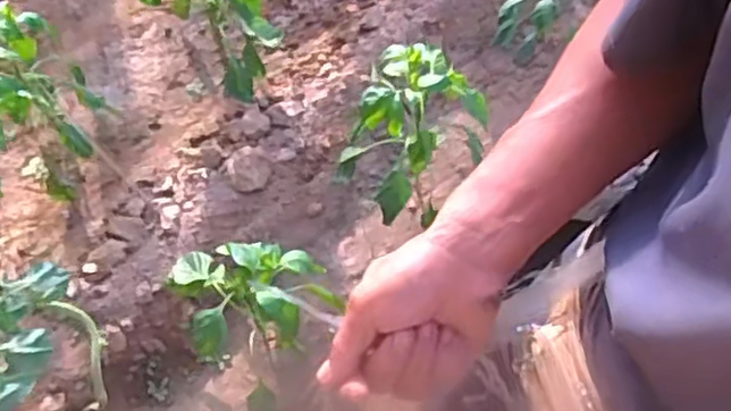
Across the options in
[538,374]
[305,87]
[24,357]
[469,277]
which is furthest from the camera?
[305,87]

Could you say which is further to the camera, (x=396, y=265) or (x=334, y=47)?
(x=334, y=47)

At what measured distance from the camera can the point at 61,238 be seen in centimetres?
166.7

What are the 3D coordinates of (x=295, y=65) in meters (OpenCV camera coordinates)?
(-0.169, -0.340, 1.850)

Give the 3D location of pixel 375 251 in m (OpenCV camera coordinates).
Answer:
(0.021, 0.101, 1.683)

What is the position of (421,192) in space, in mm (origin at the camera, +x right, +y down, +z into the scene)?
(127, -29, 1724)

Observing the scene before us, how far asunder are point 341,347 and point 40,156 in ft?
4.995

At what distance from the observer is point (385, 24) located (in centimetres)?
181.8

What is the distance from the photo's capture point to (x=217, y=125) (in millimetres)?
1789

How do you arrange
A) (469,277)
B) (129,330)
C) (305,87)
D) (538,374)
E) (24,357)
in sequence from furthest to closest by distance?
(305,87)
(129,330)
(24,357)
(538,374)
(469,277)

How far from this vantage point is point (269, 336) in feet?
4.931

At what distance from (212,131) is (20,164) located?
46.4 centimetres

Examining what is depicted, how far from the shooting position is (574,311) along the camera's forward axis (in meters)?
0.575

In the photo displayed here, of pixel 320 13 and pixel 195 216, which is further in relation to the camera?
pixel 320 13

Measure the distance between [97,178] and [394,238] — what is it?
69.4 cm

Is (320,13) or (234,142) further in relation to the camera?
(320,13)

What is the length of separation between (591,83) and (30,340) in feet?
2.974

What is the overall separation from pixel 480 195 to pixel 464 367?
0.120 meters

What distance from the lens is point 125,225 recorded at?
5.363 feet

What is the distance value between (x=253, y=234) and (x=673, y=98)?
4.070 ft

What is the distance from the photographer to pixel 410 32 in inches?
72.20

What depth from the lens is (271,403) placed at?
1.515 metres

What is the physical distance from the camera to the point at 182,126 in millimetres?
1851
